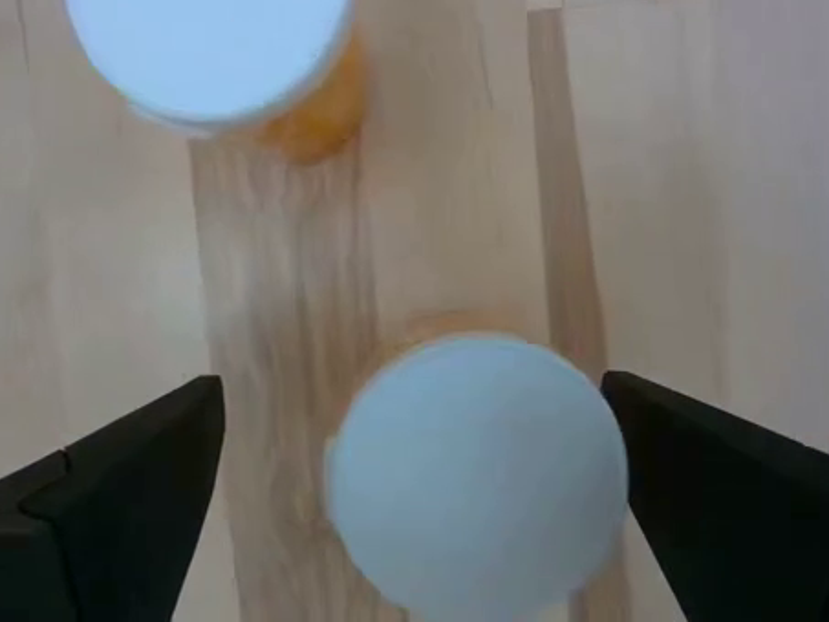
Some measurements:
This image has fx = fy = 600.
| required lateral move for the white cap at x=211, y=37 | left |
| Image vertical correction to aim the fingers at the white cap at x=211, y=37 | up |
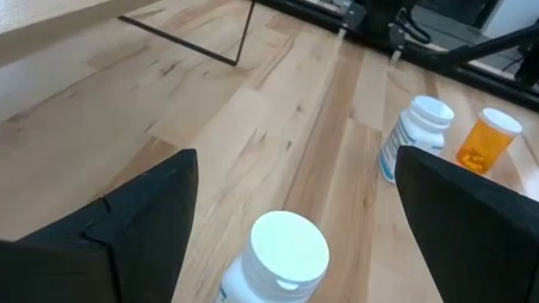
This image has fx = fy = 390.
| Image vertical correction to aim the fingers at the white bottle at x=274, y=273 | down |
